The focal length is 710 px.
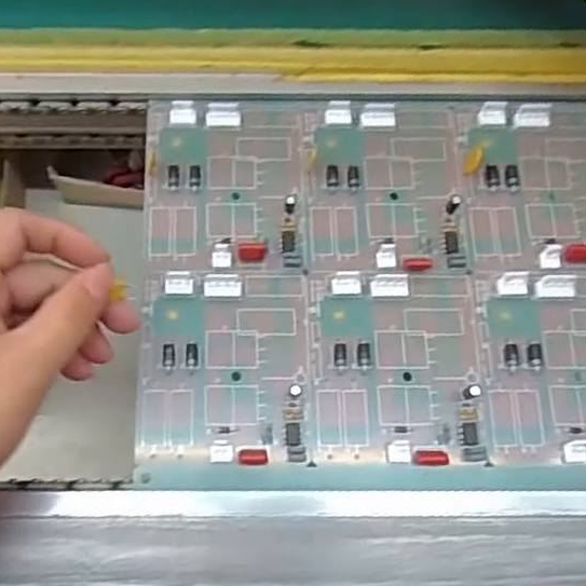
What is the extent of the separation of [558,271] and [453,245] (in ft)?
0.15

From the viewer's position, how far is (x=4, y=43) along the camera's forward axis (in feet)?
1.04

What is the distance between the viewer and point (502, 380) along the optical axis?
310 mm

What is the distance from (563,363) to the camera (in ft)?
1.03

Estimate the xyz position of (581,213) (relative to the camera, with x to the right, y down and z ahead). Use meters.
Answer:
(0.131, -0.036, 0.337)

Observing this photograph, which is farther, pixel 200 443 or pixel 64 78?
pixel 64 78

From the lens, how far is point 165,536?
0.27 meters

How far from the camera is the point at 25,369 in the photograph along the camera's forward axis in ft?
0.75

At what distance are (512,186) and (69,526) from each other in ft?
0.80

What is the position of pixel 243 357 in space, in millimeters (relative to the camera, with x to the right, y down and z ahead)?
(-22, 28, 302)

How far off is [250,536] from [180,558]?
2.8 cm

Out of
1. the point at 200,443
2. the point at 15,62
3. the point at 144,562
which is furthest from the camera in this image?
the point at 15,62

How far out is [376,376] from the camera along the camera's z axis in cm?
30.4

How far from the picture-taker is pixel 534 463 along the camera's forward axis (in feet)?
0.99

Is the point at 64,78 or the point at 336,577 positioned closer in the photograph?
the point at 336,577

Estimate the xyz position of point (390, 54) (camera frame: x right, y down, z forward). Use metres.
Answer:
(0.046, -0.113, 0.342)

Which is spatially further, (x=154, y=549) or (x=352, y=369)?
(x=352, y=369)

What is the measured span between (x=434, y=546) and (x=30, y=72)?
10.71 inches

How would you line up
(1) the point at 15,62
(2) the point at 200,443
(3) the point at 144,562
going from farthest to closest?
(1) the point at 15,62
(2) the point at 200,443
(3) the point at 144,562

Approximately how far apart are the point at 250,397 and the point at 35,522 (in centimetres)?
9.9

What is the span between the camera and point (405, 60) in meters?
0.34

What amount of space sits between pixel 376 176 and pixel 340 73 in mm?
53

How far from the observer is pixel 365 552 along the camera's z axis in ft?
0.90
